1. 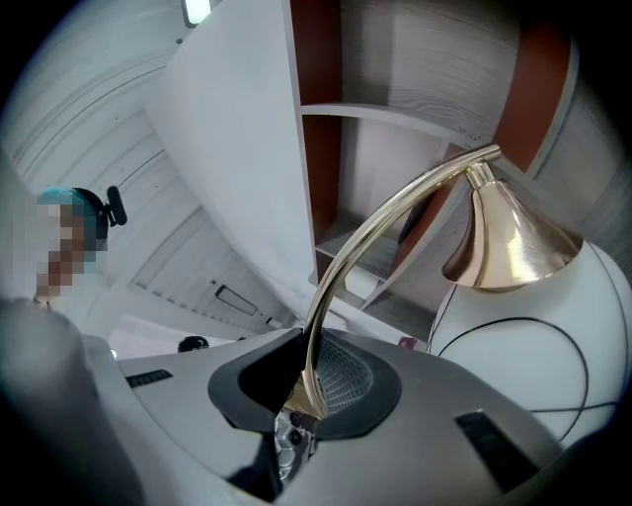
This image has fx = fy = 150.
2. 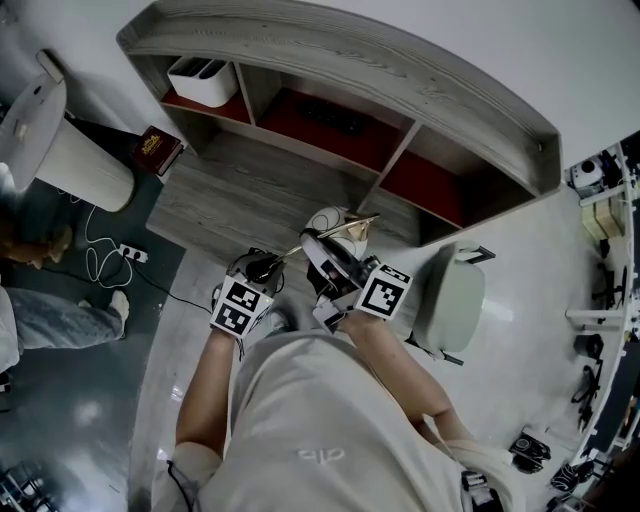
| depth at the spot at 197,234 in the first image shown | 154.6 cm |
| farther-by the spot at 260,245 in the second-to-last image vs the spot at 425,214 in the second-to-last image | 95.7 cm |
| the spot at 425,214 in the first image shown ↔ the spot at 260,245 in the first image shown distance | 116.0 cm |
